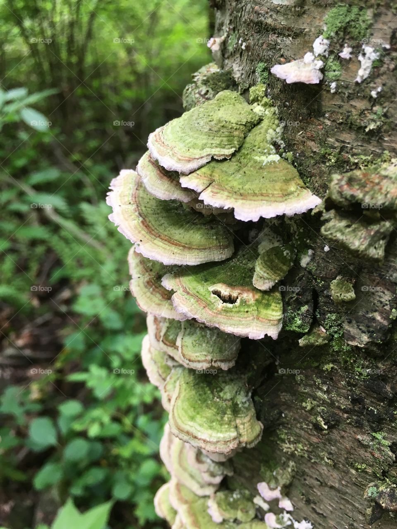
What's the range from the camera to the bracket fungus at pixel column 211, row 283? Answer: Approximately 0.215 metres
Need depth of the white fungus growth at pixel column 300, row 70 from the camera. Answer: Approximately 0.181 metres
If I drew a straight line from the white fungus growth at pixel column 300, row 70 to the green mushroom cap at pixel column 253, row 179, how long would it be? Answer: Approximately 0.047 metres
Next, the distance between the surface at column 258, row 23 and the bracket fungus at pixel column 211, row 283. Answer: Approximately 0.122 metres
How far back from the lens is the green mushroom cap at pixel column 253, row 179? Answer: Approximately 0.193 metres
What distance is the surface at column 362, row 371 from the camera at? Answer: Approximately 0.202 metres
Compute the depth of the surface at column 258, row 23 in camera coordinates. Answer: Approximately 0.207 metres
